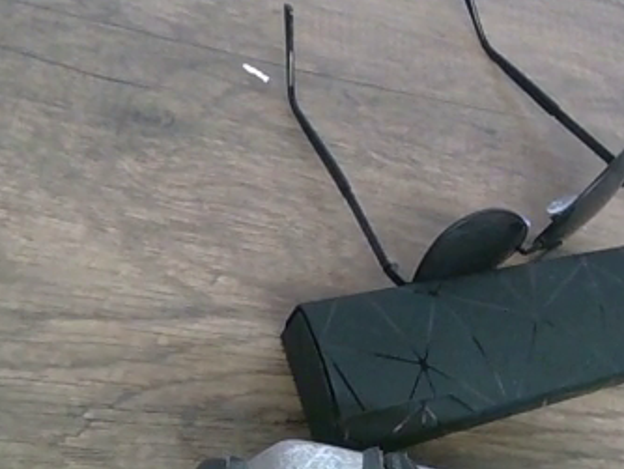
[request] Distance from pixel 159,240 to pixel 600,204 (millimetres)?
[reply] roughly 192 mm
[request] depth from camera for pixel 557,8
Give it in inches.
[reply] roughly 17.7 in
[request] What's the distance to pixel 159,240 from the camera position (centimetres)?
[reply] roughly 29.1 cm
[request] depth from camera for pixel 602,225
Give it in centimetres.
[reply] roughly 36.9 cm
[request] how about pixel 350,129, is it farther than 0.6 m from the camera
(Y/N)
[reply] N
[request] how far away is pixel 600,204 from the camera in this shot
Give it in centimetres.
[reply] roughly 32.5 cm
